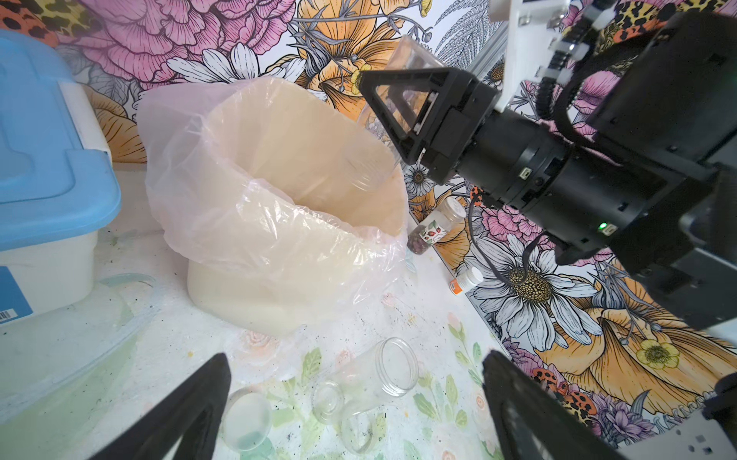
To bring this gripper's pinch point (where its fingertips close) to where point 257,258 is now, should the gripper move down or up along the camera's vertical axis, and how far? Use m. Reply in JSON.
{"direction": "up", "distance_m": 0.023}

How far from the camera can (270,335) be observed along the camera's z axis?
0.389 m

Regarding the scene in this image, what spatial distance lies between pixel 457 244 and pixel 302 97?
0.673 m

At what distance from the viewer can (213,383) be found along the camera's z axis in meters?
0.085

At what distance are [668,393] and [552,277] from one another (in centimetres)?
28.6

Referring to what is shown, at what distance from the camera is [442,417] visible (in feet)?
1.549

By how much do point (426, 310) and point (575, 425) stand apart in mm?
585

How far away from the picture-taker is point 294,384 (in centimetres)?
37.4

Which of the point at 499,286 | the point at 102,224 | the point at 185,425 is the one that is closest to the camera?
the point at 185,425

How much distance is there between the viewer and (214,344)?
34.9cm

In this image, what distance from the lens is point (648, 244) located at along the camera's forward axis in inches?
6.46

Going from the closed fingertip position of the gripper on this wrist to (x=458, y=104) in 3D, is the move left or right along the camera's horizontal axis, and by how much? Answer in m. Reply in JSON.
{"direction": "right", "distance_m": 0.065}

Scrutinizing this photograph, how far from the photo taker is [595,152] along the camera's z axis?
178 millimetres

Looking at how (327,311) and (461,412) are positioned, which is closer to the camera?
(327,311)

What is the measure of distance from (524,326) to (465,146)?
749mm

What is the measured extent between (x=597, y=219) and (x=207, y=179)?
0.900ft

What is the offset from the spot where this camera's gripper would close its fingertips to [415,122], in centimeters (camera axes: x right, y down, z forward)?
(4.2, -12.2, 10.3)

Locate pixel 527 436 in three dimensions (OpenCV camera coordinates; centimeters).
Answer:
(5.2, 6.2, 8.0)

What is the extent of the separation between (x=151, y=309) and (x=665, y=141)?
50.1 cm

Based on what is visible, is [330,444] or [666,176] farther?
[330,444]

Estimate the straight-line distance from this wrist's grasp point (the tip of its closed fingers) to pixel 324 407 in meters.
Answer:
0.349

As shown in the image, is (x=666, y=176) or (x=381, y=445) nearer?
(x=666, y=176)

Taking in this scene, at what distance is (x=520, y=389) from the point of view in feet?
0.249

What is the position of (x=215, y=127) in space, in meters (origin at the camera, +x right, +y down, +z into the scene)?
(-0.122, -0.075, 0.219)

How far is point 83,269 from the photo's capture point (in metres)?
0.266

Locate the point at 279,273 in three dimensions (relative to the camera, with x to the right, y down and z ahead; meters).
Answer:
(-0.070, 0.041, 0.223)

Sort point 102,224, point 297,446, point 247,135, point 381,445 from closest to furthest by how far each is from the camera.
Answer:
1. point 102,224
2. point 247,135
3. point 297,446
4. point 381,445
